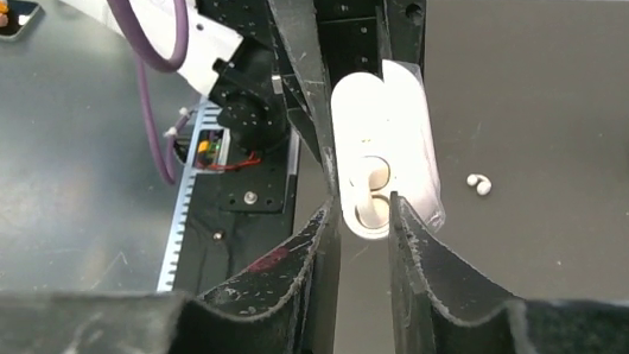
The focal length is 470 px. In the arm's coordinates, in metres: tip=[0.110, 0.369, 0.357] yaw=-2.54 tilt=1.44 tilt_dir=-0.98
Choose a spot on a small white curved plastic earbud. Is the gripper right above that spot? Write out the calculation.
Small white curved plastic earbud: pixel (481, 183)
Going straight down, the gripper lands at: (361, 240)
Gap right in the picture ≈ 0.145 m
Gap up in the picture ≈ 0.182 m
Picture right, in the arm's axes = (cos(yaw), sin(yaw)) = (cos(-2.54), sin(-2.54)) = (-0.824, -0.566)
Picture up, in the arm's axes = (-sin(yaw), cos(yaw)) = (0.566, -0.824)
Move = gap right × picture right + gap up × picture up = 0.145 × (-0.824, -0.566) + 0.182 × (0.566, -0.824) = (-0.016, -0.232) m
New position = tip + move = (0.110, 0.369) + (-0.016, -0.232) = (0.094, 0.137) m
Length of the move = √((-0.016)² + (-0.232)²) = 0.233 m
Lined up (within 0.02 m)? 0.233 ≥ 0.02, so no
